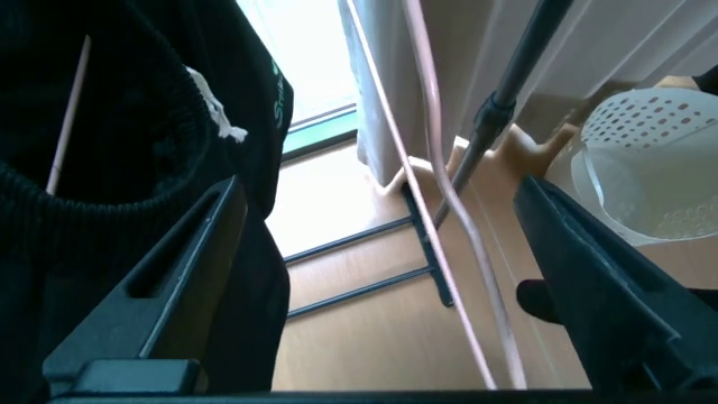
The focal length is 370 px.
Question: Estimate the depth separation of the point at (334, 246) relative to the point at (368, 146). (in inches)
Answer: It's 6.3in farther away.

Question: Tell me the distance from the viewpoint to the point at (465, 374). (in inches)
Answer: About 41.3in.

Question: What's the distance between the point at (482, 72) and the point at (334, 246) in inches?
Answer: My estimate is 25.8in.

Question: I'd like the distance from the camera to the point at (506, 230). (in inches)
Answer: Depth: 45.8in.

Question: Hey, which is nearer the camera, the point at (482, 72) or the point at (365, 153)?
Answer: I'd say the point at (482, 72).

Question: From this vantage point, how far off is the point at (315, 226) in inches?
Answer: Somewhere near 47.2in.

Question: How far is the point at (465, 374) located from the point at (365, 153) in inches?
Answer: Close to 27.8in.

